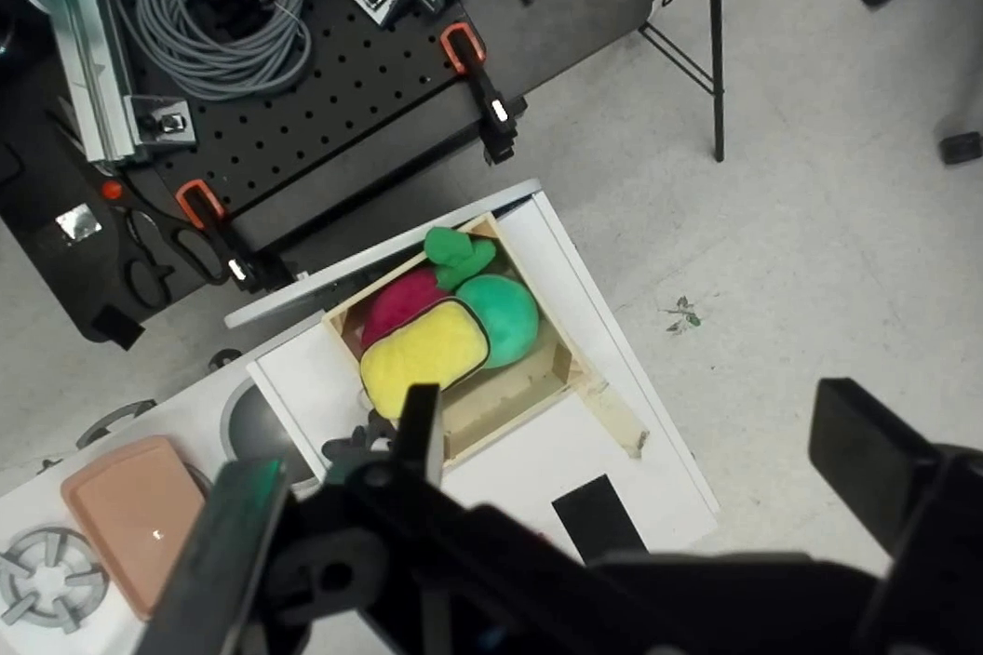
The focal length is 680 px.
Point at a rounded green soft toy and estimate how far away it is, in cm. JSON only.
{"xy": [497, 299], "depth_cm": 44.2}
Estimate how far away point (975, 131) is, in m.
1.306
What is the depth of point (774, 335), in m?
1.362
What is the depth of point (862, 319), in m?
1.373
